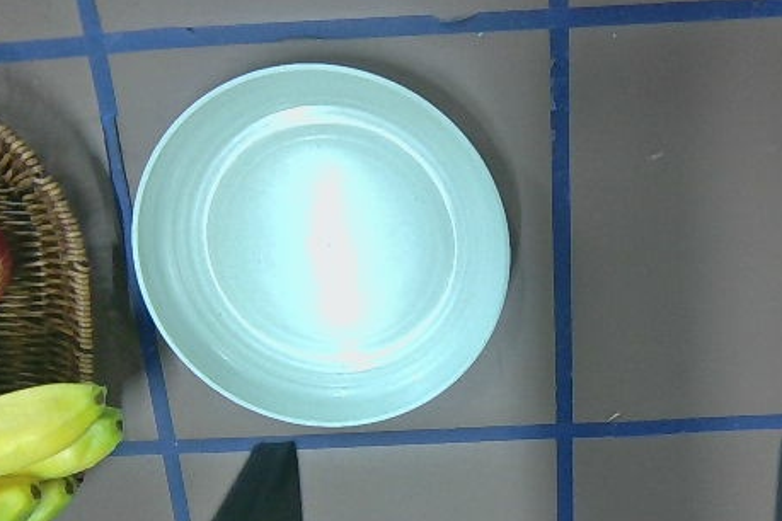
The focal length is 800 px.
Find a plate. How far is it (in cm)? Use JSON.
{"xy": [321, 229], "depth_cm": 42.8}
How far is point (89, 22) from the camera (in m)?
0.404
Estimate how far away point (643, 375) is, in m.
0.463
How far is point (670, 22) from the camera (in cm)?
40.2
